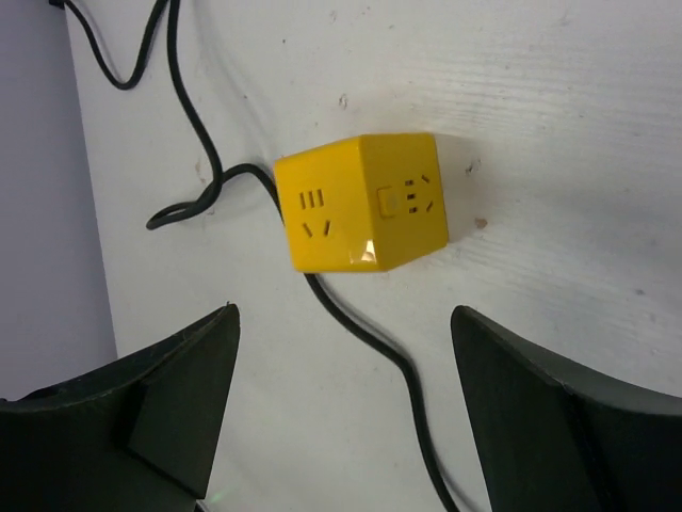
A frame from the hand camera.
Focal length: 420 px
**How wide is the yellow cube at <360, 197> where the fingers would close on it? [cm]**
About 5.7 cm

**How long is the yellow cube at <360, 197> in actual size? [cm]**
About 8.1 cm

